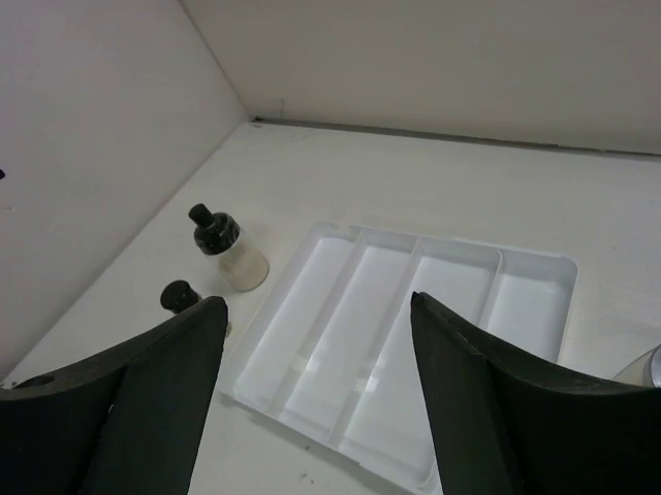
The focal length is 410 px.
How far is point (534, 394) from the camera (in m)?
0.06
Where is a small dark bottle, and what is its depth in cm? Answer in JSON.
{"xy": [178, 296], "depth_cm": 48.2}
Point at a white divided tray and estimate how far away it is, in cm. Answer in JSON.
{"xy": [322, 361], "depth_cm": 48.1}
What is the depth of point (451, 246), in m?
0.49
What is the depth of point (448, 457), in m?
0.11
